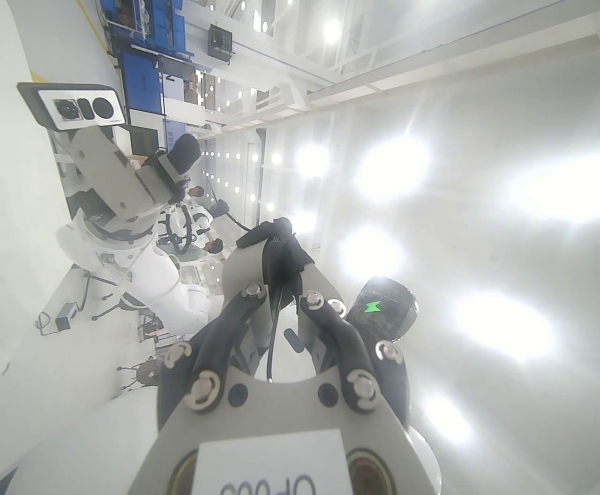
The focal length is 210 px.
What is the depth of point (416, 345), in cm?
392.0
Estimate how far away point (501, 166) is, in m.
3.13
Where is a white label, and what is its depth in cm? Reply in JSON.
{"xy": [307, 463], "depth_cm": 4.4}
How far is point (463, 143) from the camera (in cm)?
341.8
